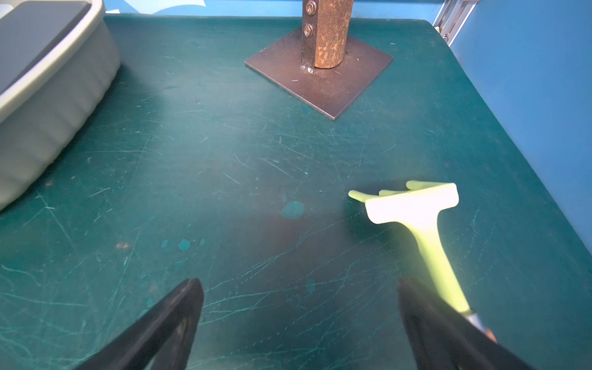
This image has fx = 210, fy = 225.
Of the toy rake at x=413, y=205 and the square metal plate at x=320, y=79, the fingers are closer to the toy rake.
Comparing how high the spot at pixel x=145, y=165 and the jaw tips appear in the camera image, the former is higher.
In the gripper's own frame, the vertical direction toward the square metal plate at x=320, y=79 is up.
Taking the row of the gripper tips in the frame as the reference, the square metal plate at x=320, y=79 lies above it.
